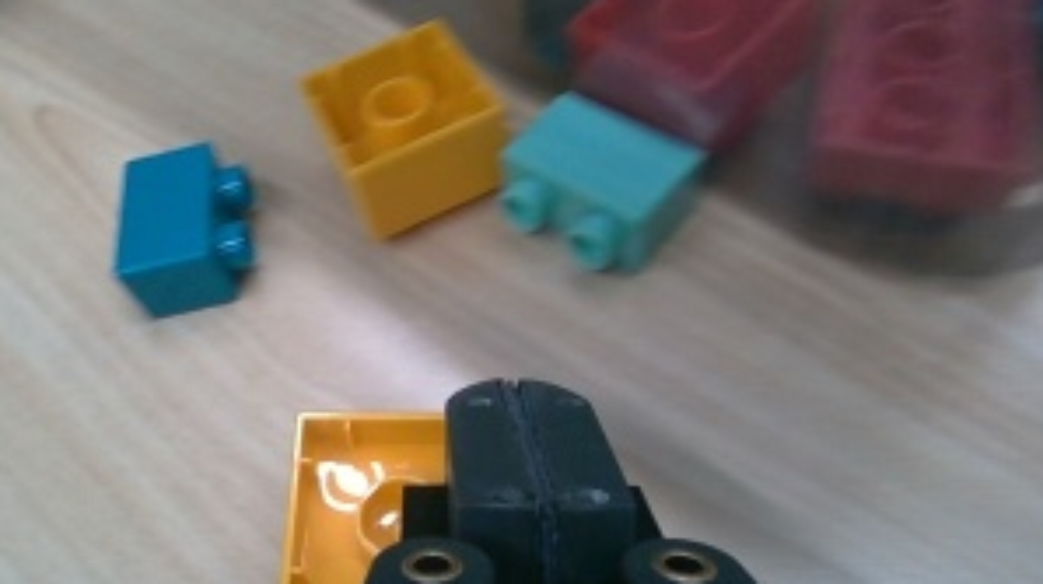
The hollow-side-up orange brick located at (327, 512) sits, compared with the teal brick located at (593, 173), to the left in the photo.
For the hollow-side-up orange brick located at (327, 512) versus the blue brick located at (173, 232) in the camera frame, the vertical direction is down.
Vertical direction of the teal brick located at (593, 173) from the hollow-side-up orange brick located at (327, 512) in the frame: up
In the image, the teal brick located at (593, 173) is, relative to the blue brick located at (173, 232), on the right.
